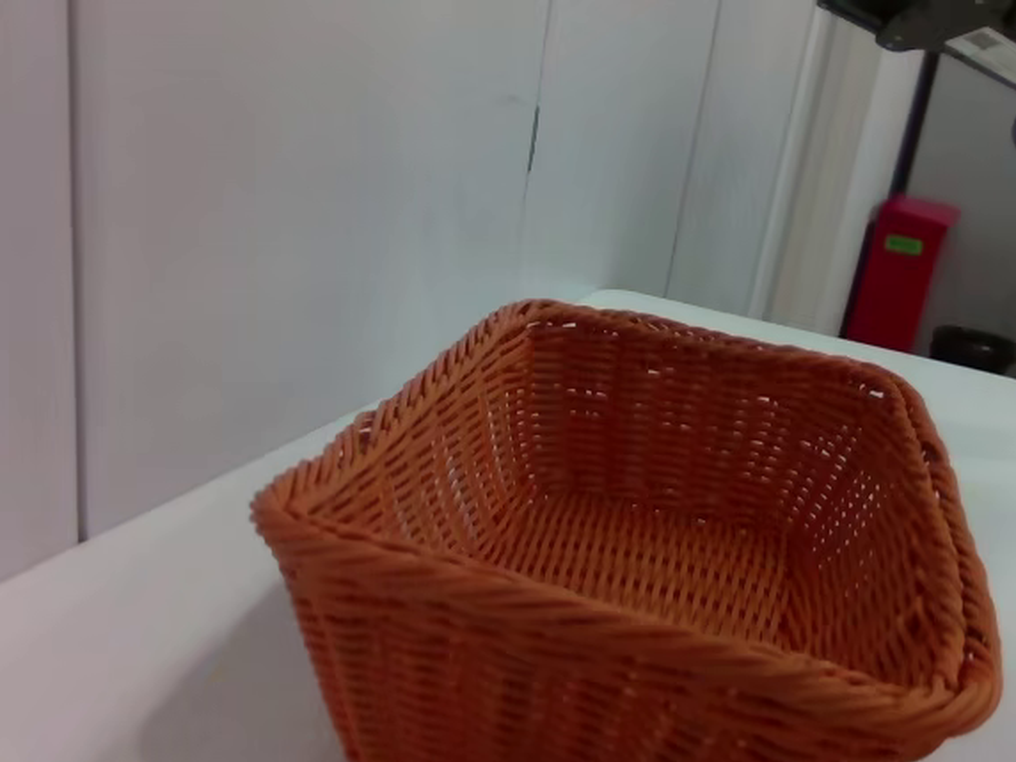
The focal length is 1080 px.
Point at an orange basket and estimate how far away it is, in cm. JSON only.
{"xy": [636, 587], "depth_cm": 45.2}
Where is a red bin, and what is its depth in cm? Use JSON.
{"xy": [899, 269], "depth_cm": 255.8}
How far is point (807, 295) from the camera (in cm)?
226.1
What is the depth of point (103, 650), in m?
0.38
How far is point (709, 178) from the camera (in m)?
1.13
